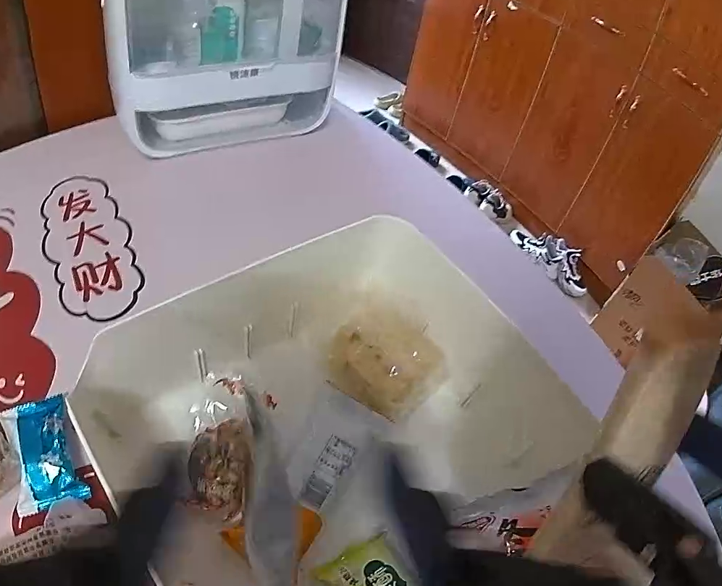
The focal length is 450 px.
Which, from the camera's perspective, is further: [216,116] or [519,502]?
[216,116]

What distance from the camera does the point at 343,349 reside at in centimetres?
30.0

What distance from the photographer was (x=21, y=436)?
0.200 meters

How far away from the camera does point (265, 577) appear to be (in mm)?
204

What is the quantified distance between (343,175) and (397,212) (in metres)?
0.077

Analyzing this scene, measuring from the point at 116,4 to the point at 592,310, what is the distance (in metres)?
1.725

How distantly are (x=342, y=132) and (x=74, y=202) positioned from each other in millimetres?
335

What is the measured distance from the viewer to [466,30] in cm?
163.8

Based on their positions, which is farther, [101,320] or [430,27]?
[430,27]

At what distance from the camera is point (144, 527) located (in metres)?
0.079

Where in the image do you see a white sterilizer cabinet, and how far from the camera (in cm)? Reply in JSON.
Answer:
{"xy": [221, 17], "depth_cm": 38.3}

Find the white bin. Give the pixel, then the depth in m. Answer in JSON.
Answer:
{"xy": [520, 348], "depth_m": 0.262}

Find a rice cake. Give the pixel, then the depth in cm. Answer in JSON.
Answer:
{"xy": [384, 357], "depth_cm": 29.5}

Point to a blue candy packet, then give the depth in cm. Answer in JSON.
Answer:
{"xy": [48, 459], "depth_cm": 19.9}

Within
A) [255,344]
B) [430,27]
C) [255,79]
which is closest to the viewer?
[255,344]

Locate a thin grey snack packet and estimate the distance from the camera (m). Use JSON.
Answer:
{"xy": [272, 524], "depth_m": 0.217}

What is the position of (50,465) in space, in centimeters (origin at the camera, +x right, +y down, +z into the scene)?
(-17.7, 9.8, 19.7)

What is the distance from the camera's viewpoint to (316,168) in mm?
481

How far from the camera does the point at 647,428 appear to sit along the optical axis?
0.368 feet

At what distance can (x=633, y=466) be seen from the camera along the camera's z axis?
11.0cm

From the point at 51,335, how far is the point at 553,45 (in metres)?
1.759

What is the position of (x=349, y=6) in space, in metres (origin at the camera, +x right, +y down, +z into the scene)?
(0.019, -2.048, 2.707)
